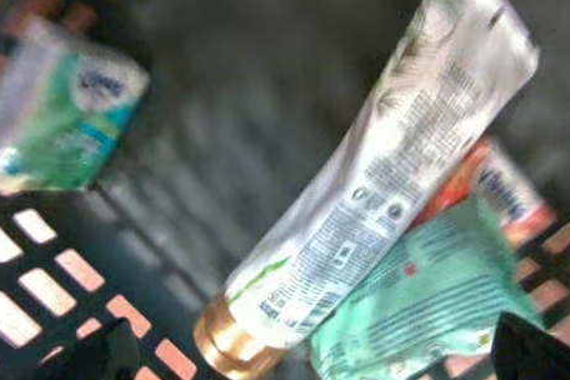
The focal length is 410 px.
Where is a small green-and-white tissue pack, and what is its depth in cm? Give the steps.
Location: (55, 108)
Opposite edges: (14, 193), (94, 43)
Apparent span = √((94 - 14)² + (193 - 43)²) = 170 px
True span ≈ 7.9 cm
Distance = focal length · true span / apparent span = 410 · 7.9 / 170 = 19.1 cm
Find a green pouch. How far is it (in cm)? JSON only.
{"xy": [428, 306], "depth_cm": 17.3}
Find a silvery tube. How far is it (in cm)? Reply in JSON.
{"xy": [379, 194], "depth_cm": 17.4}
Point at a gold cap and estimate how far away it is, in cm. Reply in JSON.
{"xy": [229, 338], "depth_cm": 18.7}
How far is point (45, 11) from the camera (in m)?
0.173
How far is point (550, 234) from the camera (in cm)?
20.3
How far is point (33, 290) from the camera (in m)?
0.184
